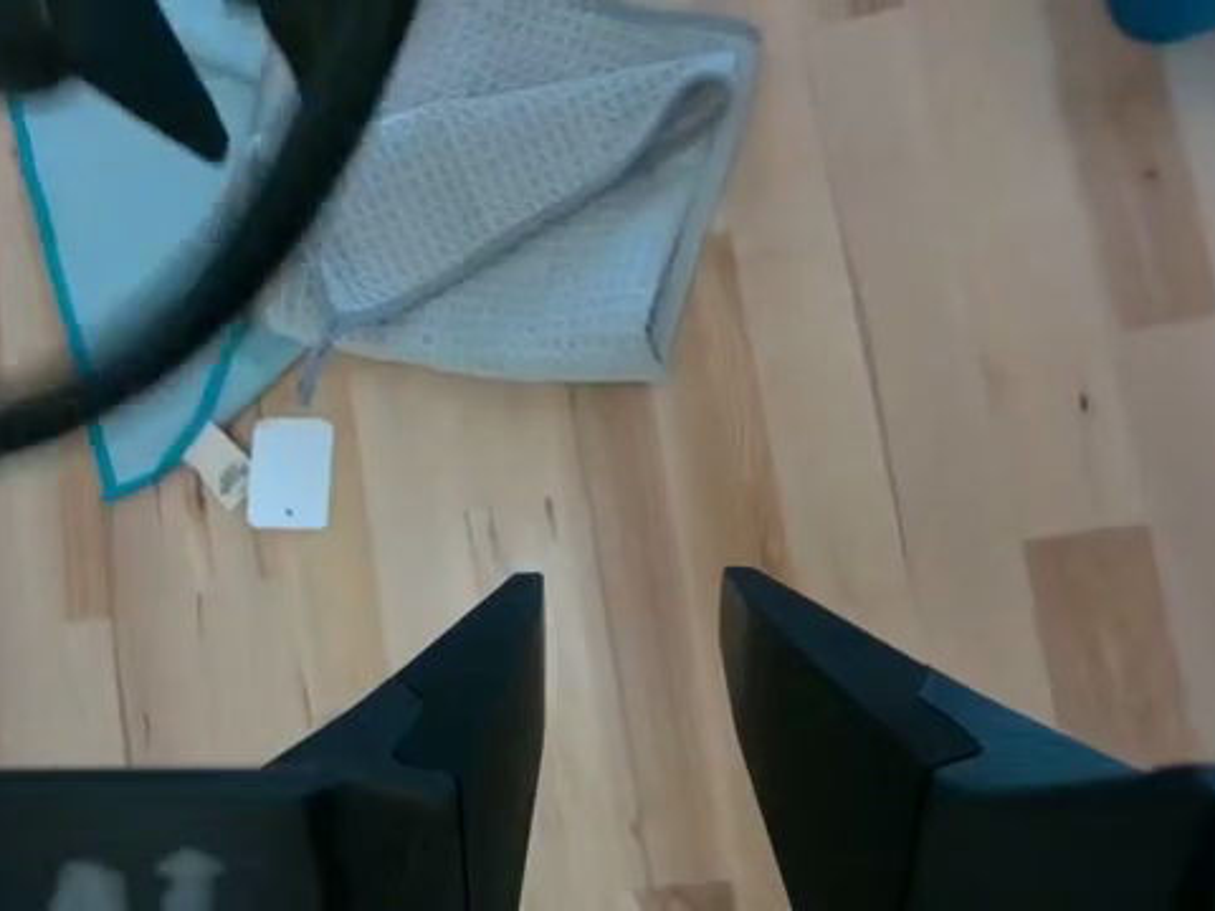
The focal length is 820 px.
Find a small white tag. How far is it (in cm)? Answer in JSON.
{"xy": [294, 441], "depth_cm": 36.9}
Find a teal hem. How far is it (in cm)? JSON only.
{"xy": [115, 489], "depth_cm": 38.1}
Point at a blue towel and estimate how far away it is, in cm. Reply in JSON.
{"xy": [125, 191], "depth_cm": 39.5}
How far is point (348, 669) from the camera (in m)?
0.357
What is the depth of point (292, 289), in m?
0.356
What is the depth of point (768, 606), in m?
0.092
